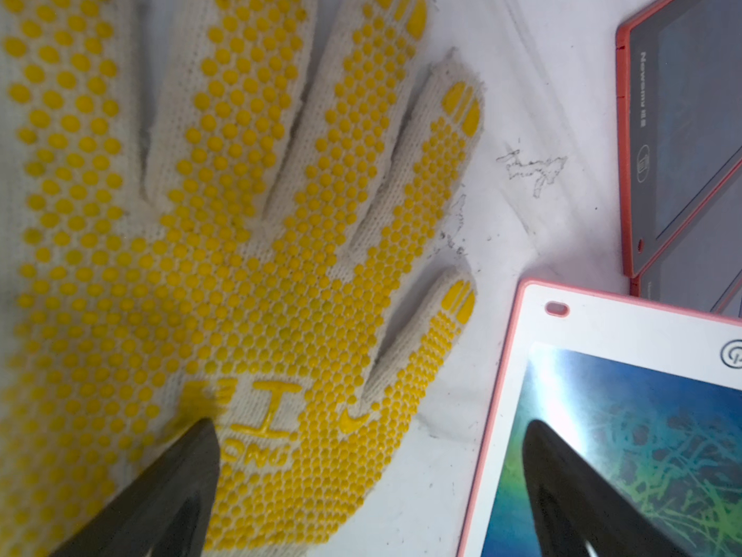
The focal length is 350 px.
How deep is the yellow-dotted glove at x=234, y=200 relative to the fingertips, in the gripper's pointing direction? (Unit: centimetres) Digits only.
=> 2.0
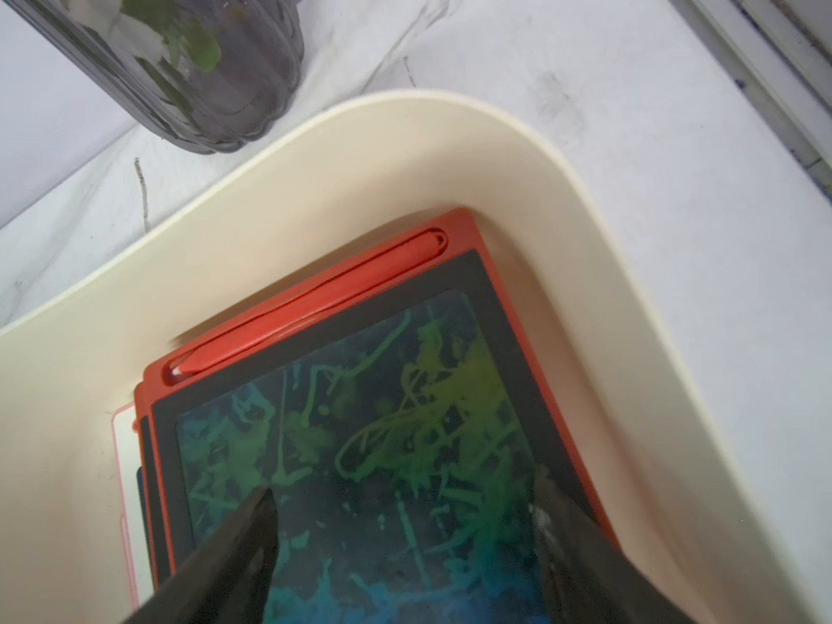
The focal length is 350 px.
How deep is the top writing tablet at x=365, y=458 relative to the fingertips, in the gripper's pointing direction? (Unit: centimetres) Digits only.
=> 2.0
